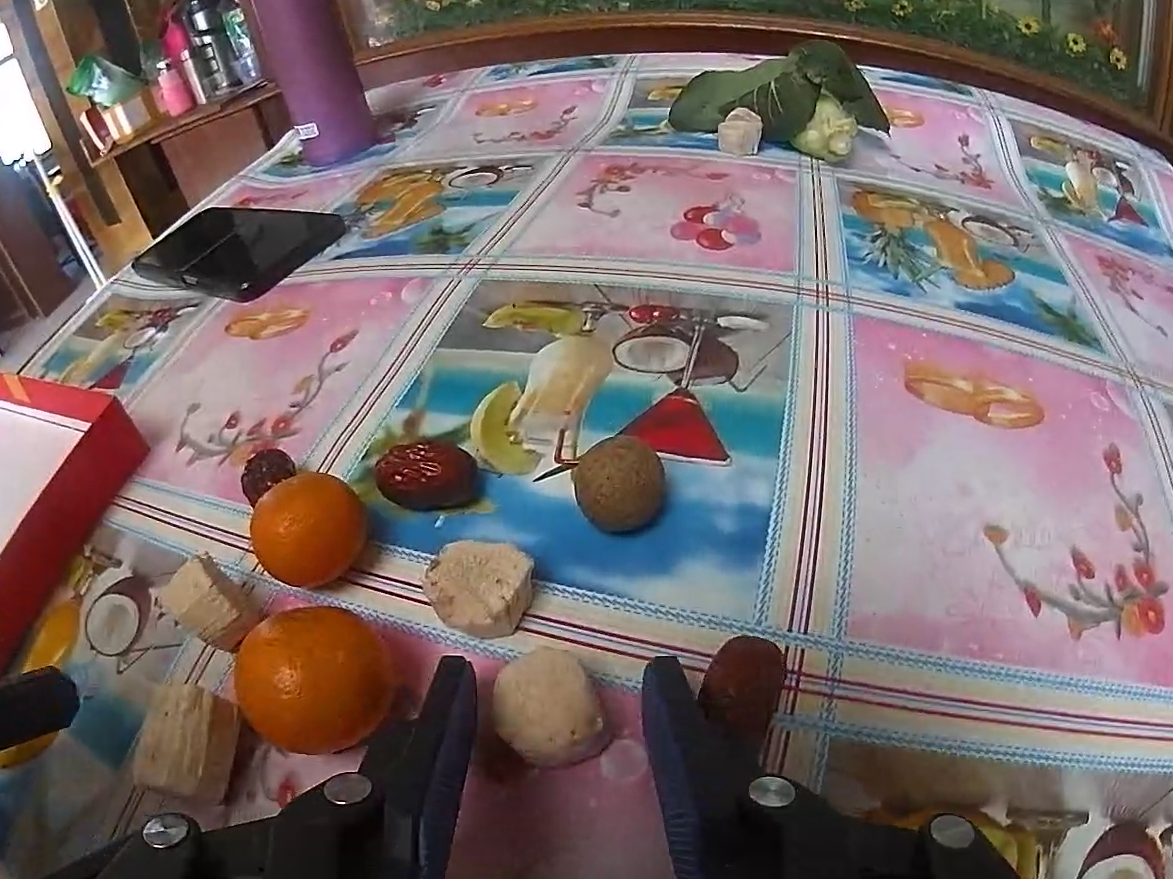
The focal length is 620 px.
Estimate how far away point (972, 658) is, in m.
0.117
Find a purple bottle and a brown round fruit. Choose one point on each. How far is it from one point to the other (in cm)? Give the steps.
Purple bottle: at (309, 62), depth ≈ 34.1 cm
Brown round fruit: at (426, 473), depth ≈ 15.8 cm
Gap across the image ≈ 36.1 cm
Depth gap = 34.1 − 15.8 = 18.3 cm
Distance = √(gap across the image² + depth gap²) = √(36.1² + 18.3²) = 40.5 cm
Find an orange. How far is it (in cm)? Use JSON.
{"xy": [315, 680], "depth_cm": 10.9}
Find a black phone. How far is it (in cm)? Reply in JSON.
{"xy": [220, 251], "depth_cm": 29.8}
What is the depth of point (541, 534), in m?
0.157
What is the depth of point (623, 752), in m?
0.120
